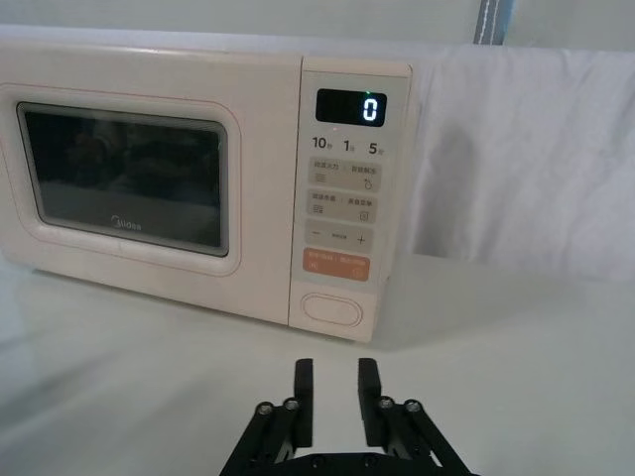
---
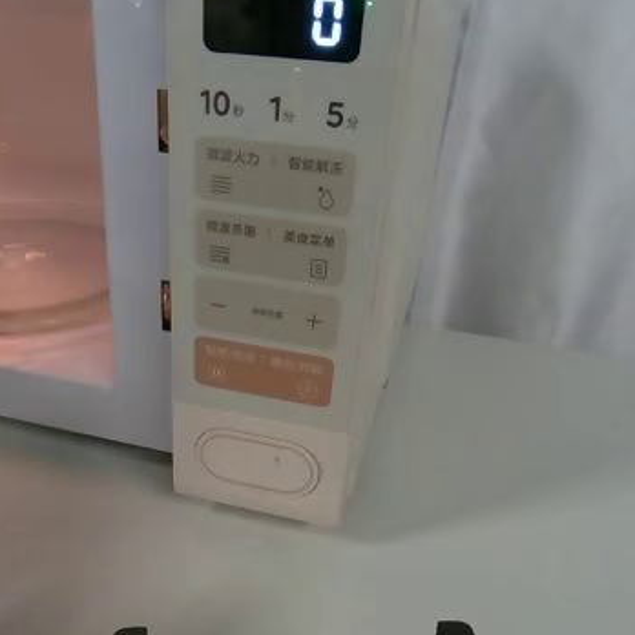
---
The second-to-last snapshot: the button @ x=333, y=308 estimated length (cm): 5.8
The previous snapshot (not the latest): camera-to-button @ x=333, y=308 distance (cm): 35.7
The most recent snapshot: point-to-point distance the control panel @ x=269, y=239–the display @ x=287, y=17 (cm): 7.4
